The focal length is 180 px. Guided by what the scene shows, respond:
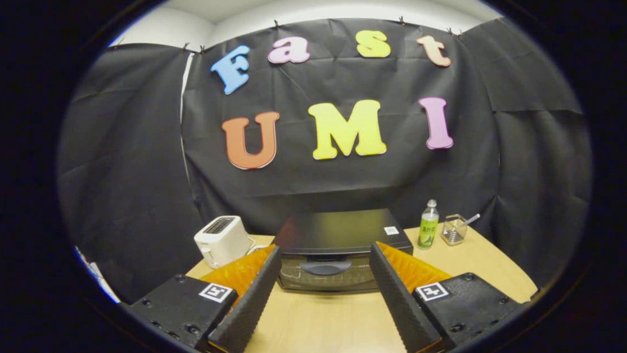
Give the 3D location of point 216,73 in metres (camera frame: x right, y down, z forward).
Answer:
(-0.610, -0.712, 0.800)

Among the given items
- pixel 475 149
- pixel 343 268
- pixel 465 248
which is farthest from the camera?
pixel 475 149

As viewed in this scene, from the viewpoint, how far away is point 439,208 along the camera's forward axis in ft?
2.436

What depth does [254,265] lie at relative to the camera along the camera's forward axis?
10.5 centimetres

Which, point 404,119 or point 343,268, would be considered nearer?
point 343,268

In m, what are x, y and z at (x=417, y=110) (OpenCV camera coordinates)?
(0.493, -0.369, 0.708)

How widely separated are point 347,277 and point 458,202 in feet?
2.562

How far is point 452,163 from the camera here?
0.699 meters

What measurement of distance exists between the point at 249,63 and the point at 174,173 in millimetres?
821

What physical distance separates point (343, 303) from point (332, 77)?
1.015 metres

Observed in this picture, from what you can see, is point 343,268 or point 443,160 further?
point 443,160

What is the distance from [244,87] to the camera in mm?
814

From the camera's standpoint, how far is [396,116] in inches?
29.18

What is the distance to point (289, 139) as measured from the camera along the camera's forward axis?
2.674 ft

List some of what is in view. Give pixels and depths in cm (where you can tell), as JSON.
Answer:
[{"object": "toaster oven", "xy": [335, 249], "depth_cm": 35.3}, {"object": "pale wood-grain tabletop", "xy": [321, 325]}, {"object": "white pop-up toaster", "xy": [221, 241], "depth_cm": 47.9}, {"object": "slim clear plastic bottle", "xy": [428, 225]}]

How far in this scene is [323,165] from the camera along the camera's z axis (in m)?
0.809

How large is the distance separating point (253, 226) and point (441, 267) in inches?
33.52

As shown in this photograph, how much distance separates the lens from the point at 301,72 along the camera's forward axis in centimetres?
77.4
